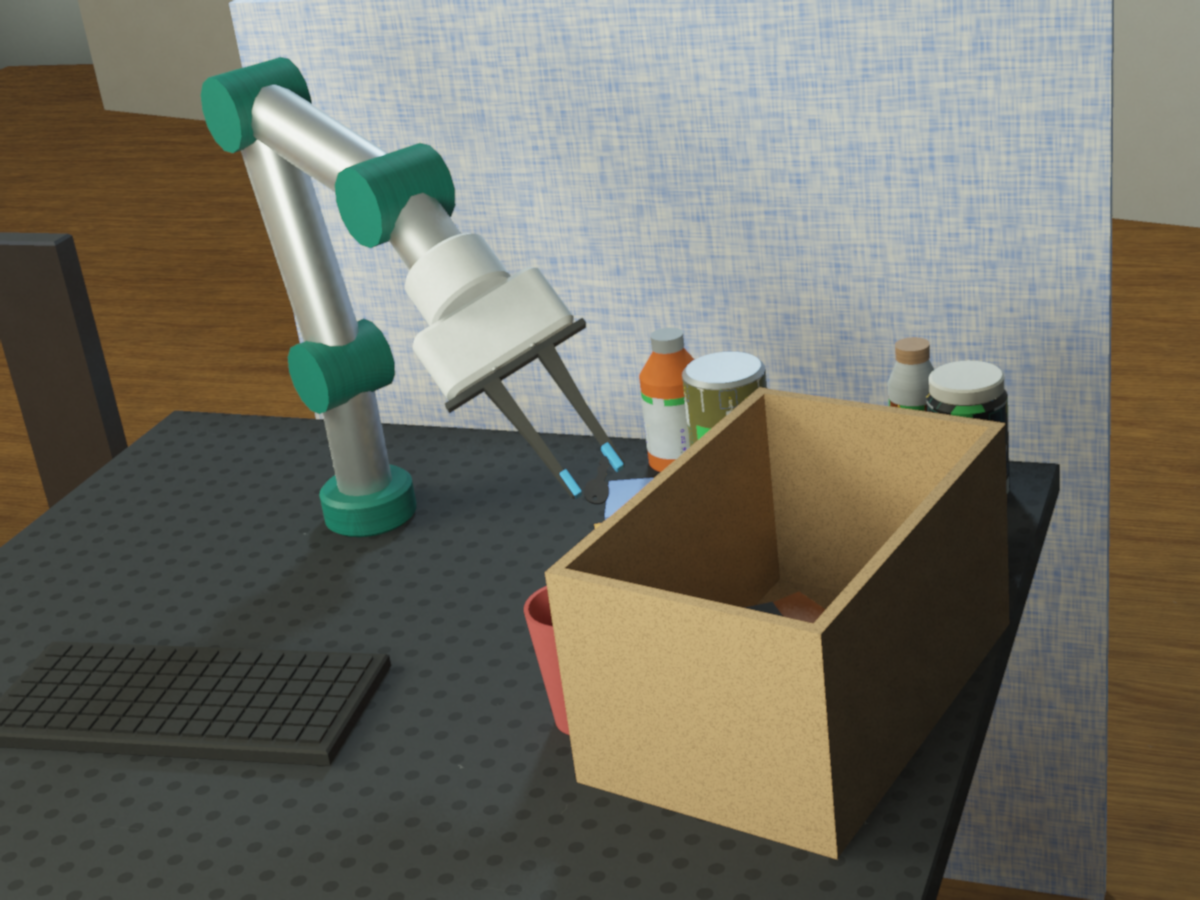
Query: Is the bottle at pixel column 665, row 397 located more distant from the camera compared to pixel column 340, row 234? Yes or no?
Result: no
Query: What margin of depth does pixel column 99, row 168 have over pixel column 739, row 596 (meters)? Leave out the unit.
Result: 4.20
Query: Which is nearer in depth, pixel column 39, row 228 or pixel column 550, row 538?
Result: pixel column 550, row 538
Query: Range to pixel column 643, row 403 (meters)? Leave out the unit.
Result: 1.63
